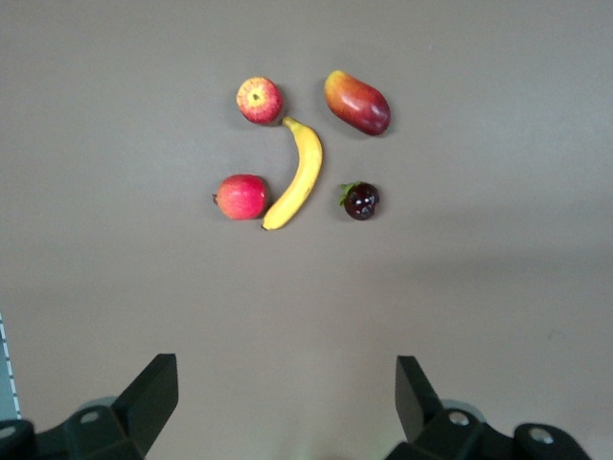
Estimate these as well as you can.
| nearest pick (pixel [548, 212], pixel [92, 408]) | pixel [92, 408] |
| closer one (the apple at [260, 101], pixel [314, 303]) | the apple at [260, 101] |
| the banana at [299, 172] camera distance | 60.8 centimetres |
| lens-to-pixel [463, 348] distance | 66.0 centimetres |
